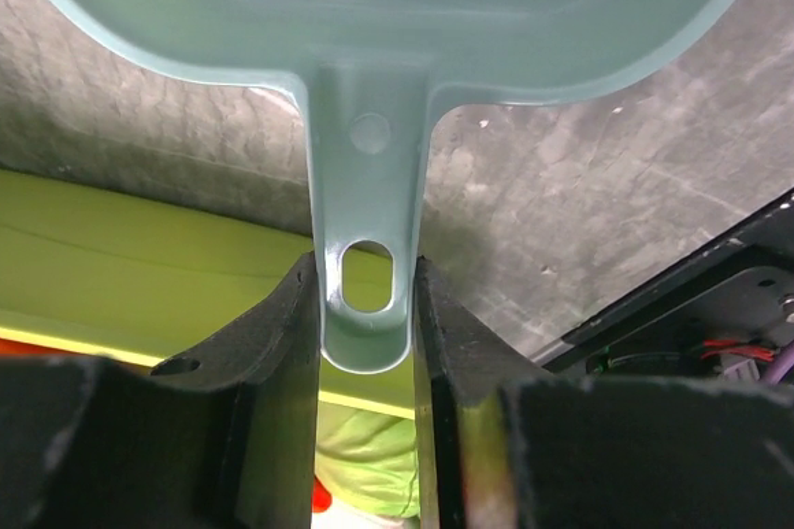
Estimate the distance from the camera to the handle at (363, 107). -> Its depth is about 10.8 centimetres.
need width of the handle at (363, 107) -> I'd estimate 2.4 centimetres.
